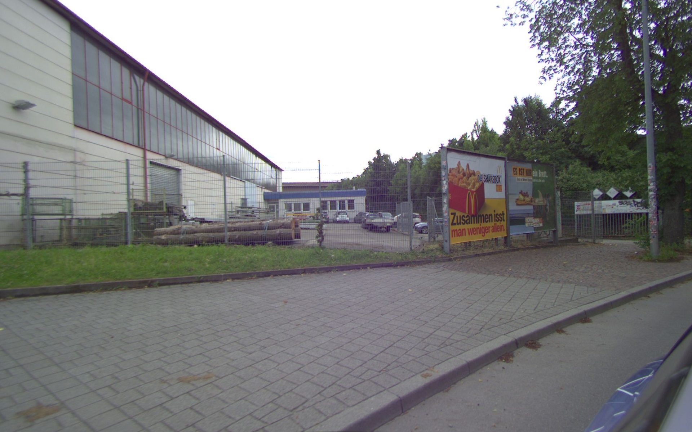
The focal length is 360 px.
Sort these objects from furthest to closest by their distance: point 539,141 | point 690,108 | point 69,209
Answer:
point 539,141 → point 690,108 → point 69,209

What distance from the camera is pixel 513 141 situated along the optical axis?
1307 inches

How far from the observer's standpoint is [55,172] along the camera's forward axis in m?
13.4

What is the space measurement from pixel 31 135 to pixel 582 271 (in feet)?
56.3

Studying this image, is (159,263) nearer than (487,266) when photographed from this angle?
Yes

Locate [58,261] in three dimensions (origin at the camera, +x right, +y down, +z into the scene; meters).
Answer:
(-5.33, 0.91, 6.75)

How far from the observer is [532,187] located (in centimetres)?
1338

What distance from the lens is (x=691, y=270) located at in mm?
8442

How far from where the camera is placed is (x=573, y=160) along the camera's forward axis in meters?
28.8

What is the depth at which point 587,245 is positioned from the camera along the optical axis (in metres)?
14.1

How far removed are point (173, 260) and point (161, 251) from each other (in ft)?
4.01

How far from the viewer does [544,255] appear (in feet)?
35.3

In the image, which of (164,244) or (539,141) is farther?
(539,141)

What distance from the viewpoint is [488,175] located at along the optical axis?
11.5 metres

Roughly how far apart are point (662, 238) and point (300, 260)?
44.1 ft

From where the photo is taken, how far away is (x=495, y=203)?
1176 centimetres

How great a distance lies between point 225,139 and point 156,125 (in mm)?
12444

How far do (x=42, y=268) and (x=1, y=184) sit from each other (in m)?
7.32

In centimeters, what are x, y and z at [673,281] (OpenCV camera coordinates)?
(704, 141, 757)

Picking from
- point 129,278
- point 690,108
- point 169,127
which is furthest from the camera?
point 169,127

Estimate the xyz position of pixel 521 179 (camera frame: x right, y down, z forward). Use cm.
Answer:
(650, -113, 1289)

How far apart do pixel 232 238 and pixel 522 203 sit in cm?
1001

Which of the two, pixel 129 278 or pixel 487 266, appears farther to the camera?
pixel 487 266
